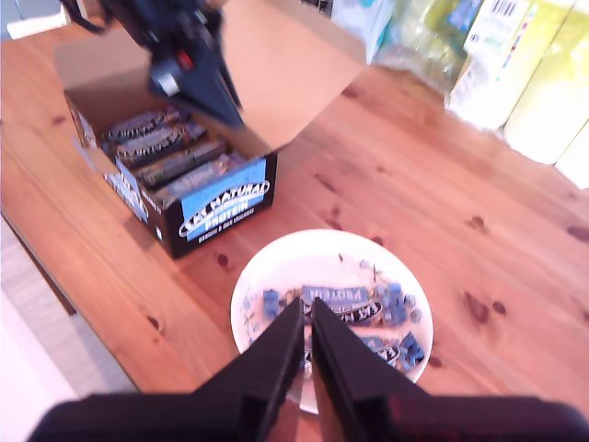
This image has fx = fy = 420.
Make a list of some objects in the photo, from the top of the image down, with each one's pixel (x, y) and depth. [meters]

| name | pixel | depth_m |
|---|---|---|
| clear plastic bag | [424, 38] | 0.719 |
| yellow white package | [507, 40] | 0.574 |
| cardboard snack box | [286, 61] | 0.502 |
| yellow white package | [553, 108] | 0.590 |
| protein bar | [143, 124] | 0.566 |
| protein bar | [137, 152] | 0.534 |
| protein bar | [207, 172] | 0.495 |
| protein bar | [159, 173] | 0.504 |
| white plate | [317, 257] | 0.464 |
| blue cube | [393, 287] | 0.434 |
| blue cube | [271, 297] | 0.421 |
| blue cube | [398, 313] | 0.411 |
| blue cube | [409, 340] | 0.393 |

